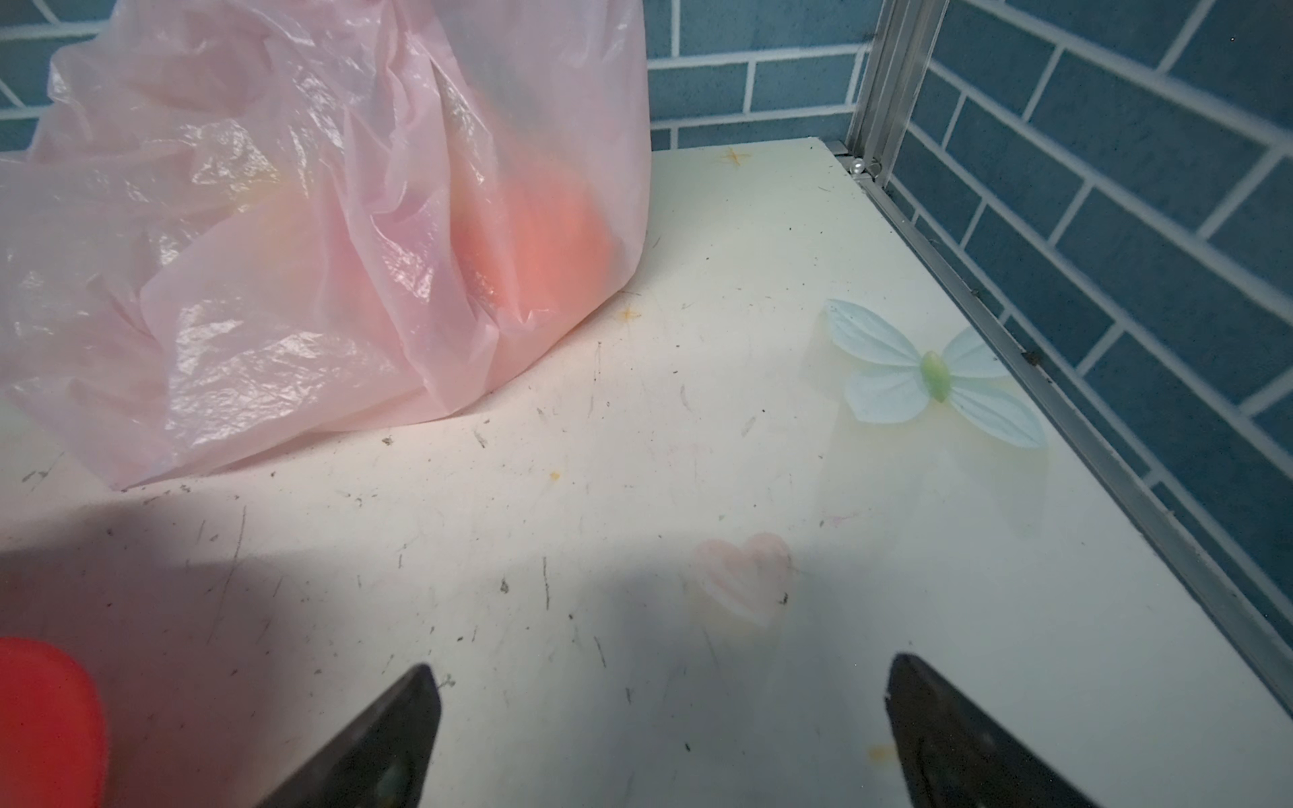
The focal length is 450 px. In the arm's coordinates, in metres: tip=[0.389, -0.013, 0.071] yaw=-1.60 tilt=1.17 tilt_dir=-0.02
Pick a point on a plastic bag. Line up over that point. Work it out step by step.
Plastic bag: pixel (325, 200)
Where the gripper would land: (658, 729)
Error right in the picture: about -0.115 m
Error up in the picture: about 0.138 m
Picture right, in the arm's axes = (cos(yaw), sin(yaw)) = (cos(-1.60), sin(-1.60)) = (-0.029, -1.000)
Picture up, in the arm's axes = (-sin(yaw), cos(yaw)) = (1.000, -0.029)
Move = error right * picture right + error up * picture up = -0.115 * (-0.029, -1.000) + 0.138 * (1.000, -0.029) = (0.141, 0.111) m
New position = tip + move = (0.389, -0.013) + (0.141, 0.111) = (0.530, 0.098) m
Distance to move = sqrt(0.141^2 + 0.111^2) = 0.179 m
Lined up before the move (within 0.02 m)? 0.179 >= 0.02, so no
